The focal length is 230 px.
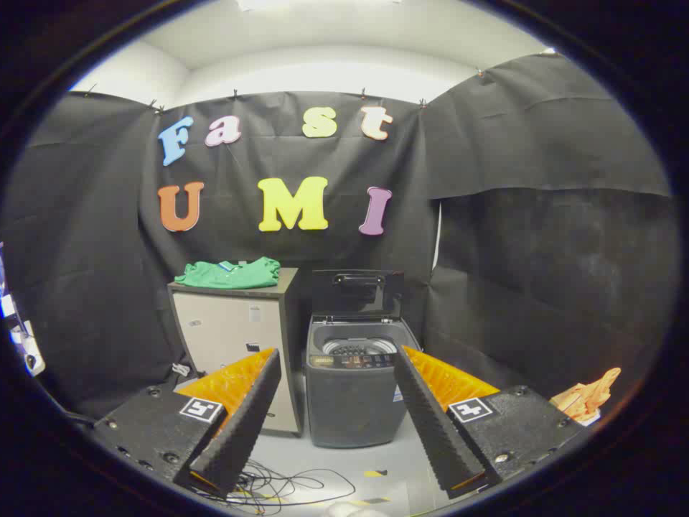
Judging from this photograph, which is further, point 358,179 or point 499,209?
point 358,179

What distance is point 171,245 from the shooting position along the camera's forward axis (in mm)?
1044

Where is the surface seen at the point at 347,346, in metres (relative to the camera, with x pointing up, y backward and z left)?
(-0.394, -0.846, -0.013)

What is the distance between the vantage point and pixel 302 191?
1109mm

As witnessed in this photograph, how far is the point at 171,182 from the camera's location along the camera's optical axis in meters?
0.961

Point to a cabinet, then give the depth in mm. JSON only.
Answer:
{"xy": [231, 337], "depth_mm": 605}

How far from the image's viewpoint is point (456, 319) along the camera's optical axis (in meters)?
1.043

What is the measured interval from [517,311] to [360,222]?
0.899m

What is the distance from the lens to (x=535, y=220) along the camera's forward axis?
60.1 cm

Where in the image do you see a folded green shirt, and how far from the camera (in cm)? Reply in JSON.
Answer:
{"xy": [229, 273], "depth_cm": 65.5}

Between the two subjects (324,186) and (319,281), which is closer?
(319,281)

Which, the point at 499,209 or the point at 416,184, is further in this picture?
the point at 416,184

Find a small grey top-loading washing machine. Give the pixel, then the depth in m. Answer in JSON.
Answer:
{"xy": [354, 391], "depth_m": 0.611}

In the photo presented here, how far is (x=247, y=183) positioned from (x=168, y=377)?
1494 millimetres

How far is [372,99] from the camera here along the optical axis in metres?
1.042

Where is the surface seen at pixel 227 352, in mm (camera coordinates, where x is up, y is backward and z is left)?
(-346, -618, 379)

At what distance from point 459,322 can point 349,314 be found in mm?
593

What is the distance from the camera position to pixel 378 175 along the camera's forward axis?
1.150m

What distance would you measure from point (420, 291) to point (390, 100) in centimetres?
134.0

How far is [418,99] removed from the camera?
1.061 m
